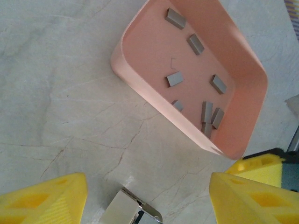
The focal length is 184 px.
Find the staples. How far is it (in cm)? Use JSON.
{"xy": [175, 78], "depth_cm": 20.8}
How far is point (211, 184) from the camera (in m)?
0.090
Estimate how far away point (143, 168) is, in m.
0.190
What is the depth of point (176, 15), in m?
0.214
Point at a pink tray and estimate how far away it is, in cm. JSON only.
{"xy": [154, 100], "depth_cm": 17.5}
